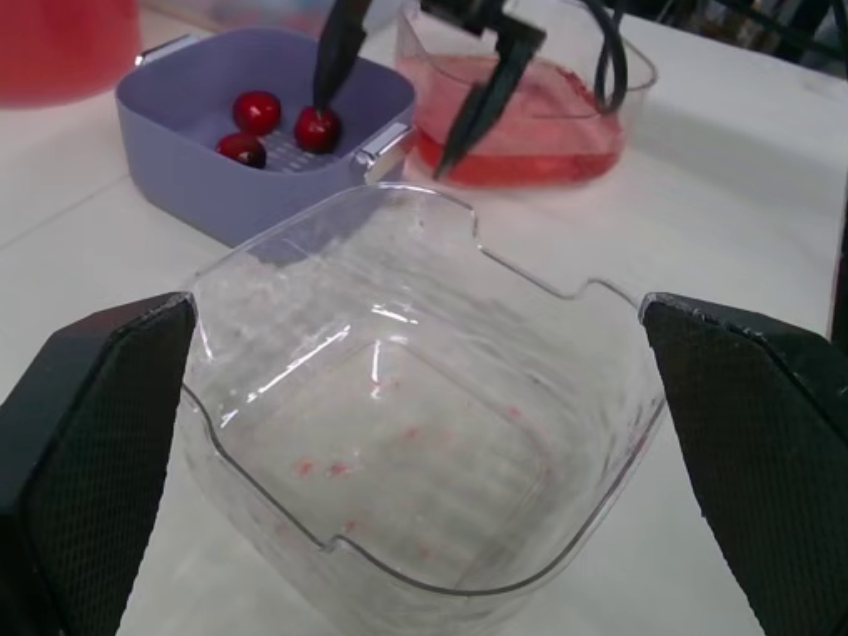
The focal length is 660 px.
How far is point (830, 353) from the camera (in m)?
0.070
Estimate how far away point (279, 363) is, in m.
0.299
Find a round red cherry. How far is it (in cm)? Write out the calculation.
Pixel: (257, 111)
Edge pixels: (234, 113), (281, 113)
Span in pixels = 281 - 234 = 47 px
Actual span ≈ 3.0 cm
Distance from the camera = focal length × actual span / span in pixels = 660 × 3.0 / 47 = 42.1 cm
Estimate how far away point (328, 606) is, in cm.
22.1
